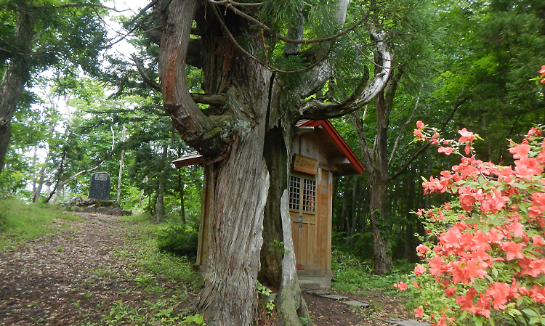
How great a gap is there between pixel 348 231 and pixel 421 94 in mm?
7611

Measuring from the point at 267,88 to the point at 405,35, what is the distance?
2.00m

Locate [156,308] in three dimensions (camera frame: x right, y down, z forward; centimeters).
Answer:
(-157, 198, 457)

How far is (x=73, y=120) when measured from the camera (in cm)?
2272

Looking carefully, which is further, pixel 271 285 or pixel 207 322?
pixel 271 285

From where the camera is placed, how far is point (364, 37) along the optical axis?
6.57 m

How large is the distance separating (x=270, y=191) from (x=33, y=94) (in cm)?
690

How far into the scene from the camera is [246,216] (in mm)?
4402

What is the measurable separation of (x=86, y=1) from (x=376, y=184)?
906 cm

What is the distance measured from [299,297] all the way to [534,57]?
638 centimetres

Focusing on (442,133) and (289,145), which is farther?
(442,133)

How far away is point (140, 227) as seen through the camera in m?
14.1

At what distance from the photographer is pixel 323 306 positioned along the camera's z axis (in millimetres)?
6215

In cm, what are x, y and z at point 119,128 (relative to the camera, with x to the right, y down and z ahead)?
(-936, -209, 2059)

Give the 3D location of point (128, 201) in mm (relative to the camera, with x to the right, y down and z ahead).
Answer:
(-11414, 3063, 26766)

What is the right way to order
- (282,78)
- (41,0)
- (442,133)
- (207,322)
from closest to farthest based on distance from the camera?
(207,322)
(282,78)
(41,0)
(442,133)

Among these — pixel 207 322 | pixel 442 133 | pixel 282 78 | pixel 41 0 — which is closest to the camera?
pixel 207 322

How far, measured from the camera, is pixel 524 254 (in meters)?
1.71

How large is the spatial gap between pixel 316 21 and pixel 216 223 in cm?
288

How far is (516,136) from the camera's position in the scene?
9.19m

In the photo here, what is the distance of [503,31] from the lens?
292 inches

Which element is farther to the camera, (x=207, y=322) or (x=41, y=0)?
(x=41, y=0)

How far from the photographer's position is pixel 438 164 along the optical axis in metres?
14.3
